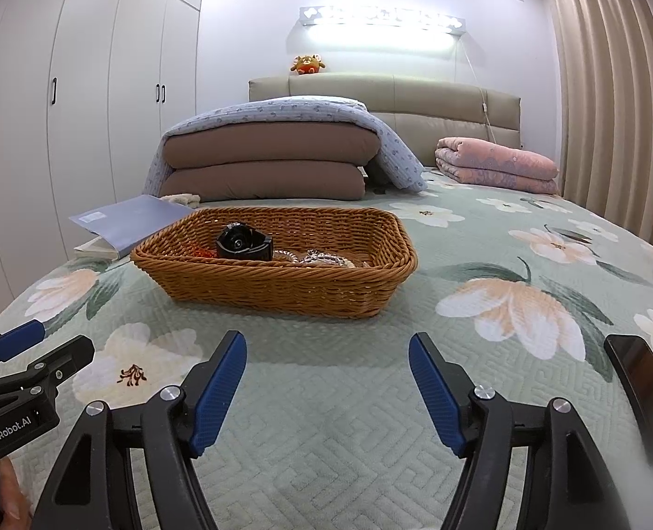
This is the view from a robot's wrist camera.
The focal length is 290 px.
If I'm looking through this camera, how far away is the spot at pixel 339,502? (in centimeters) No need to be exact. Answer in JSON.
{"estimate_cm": 11}
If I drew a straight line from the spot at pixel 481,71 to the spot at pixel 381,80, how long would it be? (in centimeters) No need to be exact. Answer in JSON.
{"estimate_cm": 82}
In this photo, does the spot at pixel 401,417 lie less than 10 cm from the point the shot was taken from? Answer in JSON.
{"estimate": false}
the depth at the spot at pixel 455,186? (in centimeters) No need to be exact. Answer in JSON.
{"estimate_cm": 106}
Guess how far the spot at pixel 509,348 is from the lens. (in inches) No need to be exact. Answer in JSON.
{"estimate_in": 8}
